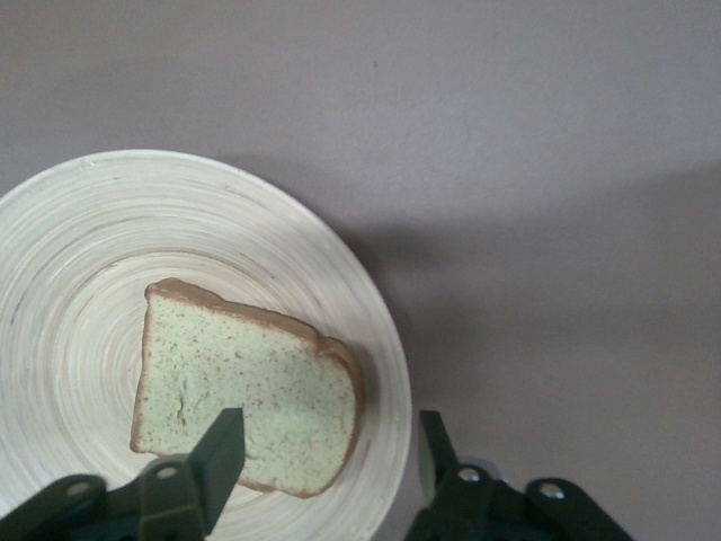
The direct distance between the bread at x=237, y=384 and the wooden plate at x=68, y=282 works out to twelve centimetres.
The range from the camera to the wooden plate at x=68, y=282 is twenty-seven centimetres.
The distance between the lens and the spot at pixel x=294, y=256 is twenty-five centimetres.
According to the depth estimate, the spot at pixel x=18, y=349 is twenty-seven centimetres from the camera.
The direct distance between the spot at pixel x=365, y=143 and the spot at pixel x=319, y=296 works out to ten centimetres.
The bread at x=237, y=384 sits twenty-six centimetres from the camera.
